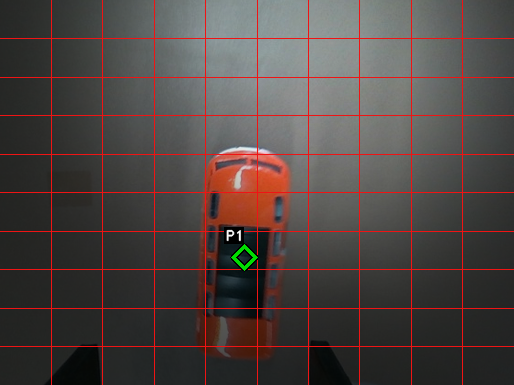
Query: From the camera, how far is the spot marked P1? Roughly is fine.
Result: 7 inches
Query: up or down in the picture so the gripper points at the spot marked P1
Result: up
